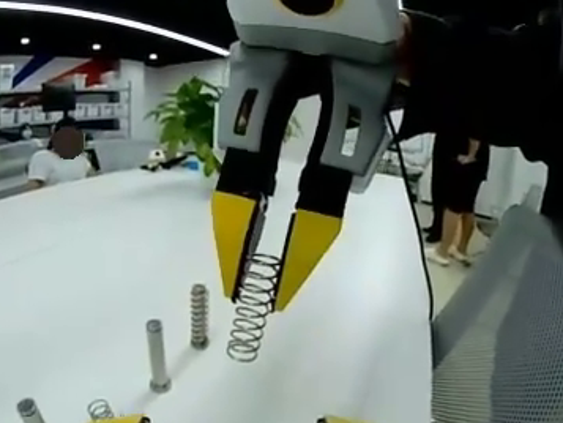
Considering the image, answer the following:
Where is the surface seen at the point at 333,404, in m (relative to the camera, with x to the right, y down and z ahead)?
(0.042, 0.140, 0.215)

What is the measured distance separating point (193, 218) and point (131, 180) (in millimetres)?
591

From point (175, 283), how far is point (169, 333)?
0.353 feet

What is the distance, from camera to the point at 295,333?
30.4 centimetres

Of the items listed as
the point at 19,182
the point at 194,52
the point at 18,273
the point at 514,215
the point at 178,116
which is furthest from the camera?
the point at 194,52

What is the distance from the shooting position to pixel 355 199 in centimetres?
102.0

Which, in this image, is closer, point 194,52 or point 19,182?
point 19,182

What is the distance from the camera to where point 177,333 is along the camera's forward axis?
0.284 meters

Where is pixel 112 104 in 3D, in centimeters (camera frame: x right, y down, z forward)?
(-312.7, -216.5, 562.1)

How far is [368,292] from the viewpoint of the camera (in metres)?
0.404

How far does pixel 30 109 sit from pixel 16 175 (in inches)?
99.31

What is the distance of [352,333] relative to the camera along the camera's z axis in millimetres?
310

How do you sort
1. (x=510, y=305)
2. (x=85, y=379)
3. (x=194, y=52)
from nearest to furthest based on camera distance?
(x=85, y=379) < (x=510, y=305) < (x=194, y=52)

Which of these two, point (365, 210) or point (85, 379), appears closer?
point (85, 379)

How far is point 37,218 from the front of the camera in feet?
2.031

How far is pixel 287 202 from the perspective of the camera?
87.7cm

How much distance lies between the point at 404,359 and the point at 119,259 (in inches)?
15.41

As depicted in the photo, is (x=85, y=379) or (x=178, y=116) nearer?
(x=85, y=379)

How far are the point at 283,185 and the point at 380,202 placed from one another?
12.85 inches

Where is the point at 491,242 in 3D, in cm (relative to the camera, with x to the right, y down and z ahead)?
(23.4, 2.4, 31.8)

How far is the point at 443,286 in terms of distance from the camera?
218.9 centimetres

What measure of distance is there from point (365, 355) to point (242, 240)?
19.8 cm

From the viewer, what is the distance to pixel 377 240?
2.034 feet
